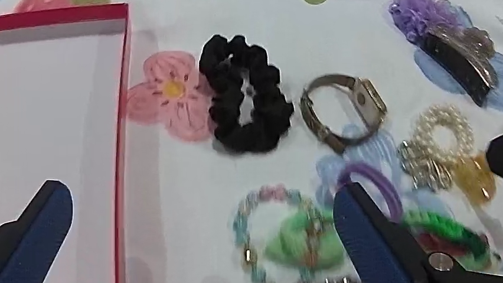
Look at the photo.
Question: Planning a pinch grasp on the black scrunchie near (224, 59): how wide is it? [centimeters]
Answer: 4.7 centimeters

Question: How long is the black scrunchie near (224, 59) please? [centimeters]
Answer: 8.3 centimeters

Question: Find the distance between the black scrunchie near (224, 59) and the camera. [centimeters]
Answer: 25.8 centimeters

